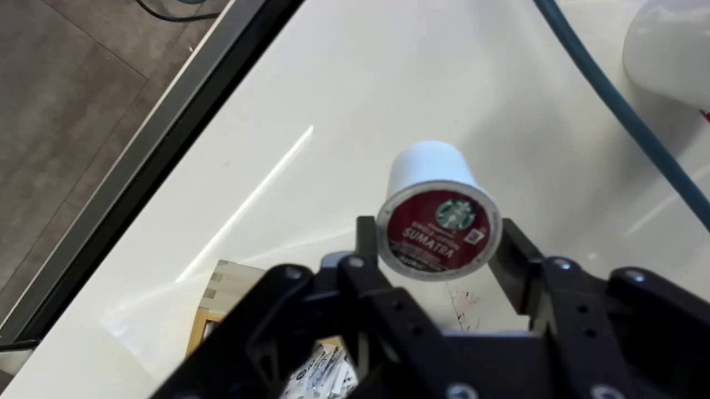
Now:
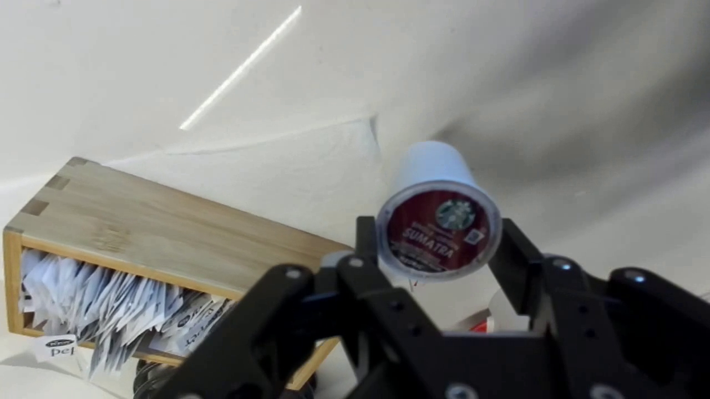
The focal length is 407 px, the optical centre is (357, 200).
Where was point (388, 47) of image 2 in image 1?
hidden
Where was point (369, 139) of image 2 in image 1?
hidden
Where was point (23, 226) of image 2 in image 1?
[207, 305]
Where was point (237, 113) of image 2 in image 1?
[331, 214]
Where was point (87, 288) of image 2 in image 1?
hidden
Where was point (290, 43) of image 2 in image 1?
[366, 166]
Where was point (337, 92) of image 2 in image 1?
hidden
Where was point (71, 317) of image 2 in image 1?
hidden
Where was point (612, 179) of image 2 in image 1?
[598, 226]
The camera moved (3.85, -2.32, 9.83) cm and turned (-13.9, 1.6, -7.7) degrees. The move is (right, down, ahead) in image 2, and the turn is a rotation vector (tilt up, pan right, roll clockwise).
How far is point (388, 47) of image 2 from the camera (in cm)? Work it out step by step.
In image 1: hidden, so can't triangulate
Estimated depth ≈ 19.9 cm
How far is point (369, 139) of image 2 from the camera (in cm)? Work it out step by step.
In image 1: hidden, so can't triangulate
Estimated depth ≈ 23.1 cm
